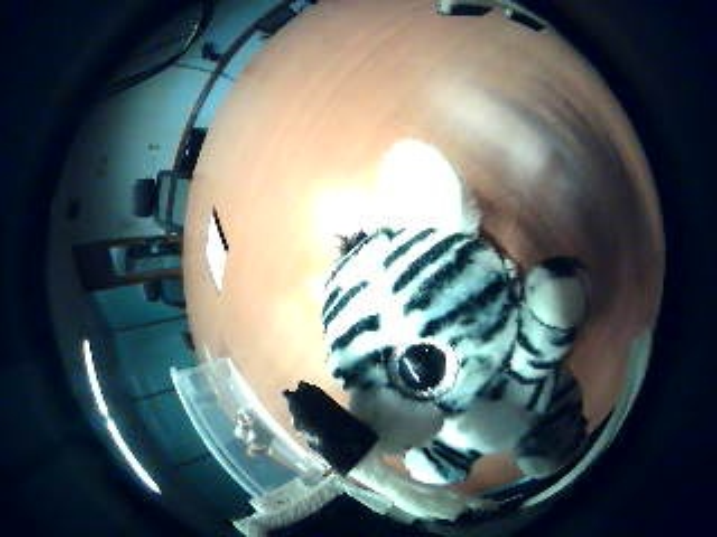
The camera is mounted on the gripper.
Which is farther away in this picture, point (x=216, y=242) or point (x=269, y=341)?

Point (x=216, y=242).

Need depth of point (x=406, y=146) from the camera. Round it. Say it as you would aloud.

Five centimetres.

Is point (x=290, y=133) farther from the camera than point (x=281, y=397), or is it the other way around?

Point (x=281, y=397).

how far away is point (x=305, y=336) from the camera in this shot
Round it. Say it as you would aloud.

Seventeen centimetres.

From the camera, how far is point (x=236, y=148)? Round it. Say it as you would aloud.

Twenty-five centimetres.

